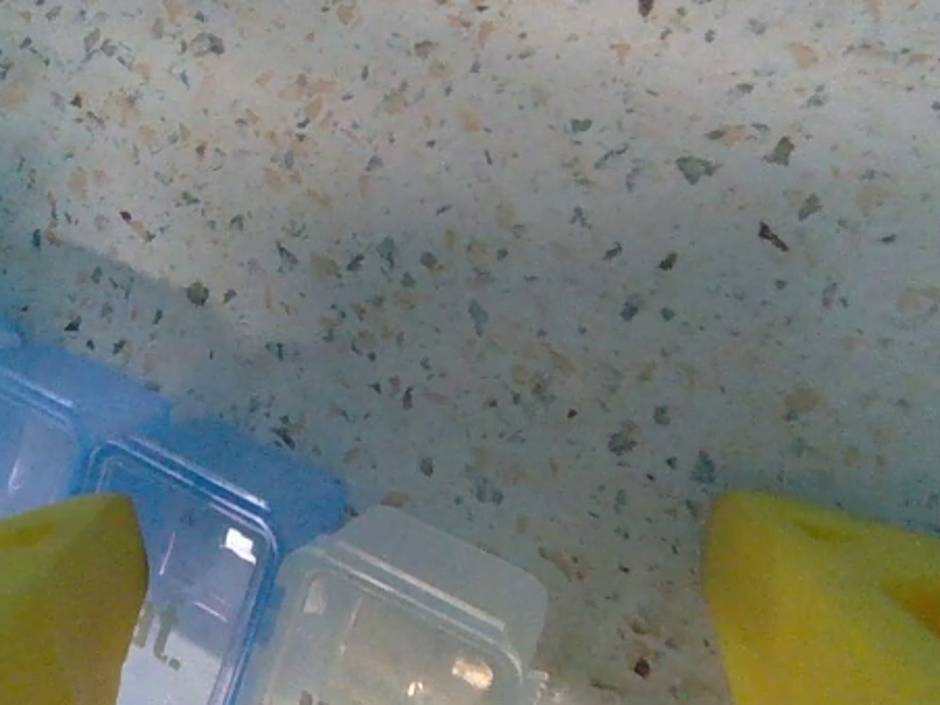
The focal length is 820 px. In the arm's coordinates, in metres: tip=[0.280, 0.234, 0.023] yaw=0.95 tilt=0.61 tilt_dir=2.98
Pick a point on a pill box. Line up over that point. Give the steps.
Pill box: pixel (190, 514)
Where the gripper would land: (447, 509)
Gap right in the image ≈ -0.027 m
Gap up in the image ≈ 0.002 m
Image right, in the arm's axes = (cos(yaw), sin(yaw)) = (cos(0.95), sin(0.95)) = (0.582, 0.813)
Image up, in the arm's axes = (-sin(yaw), cos(yaw)) = (-0.813, 0.582)
Move = gap right × image right + gap up × image up = -0.027 × (0.582, 0.813) + 0.002 × (-0.813, 0.582) = (-0.017, -0.021) m
Goal = tip + move = (0.280, 0.234) + (-0.017, -0.021) = (0.263, 0.213) m
Distance to move = √((-0.017)² + (-0.021)²) = 0.027 m
Lined up already (within 0.02 m)? 0.027 ≥ 0.02, so no
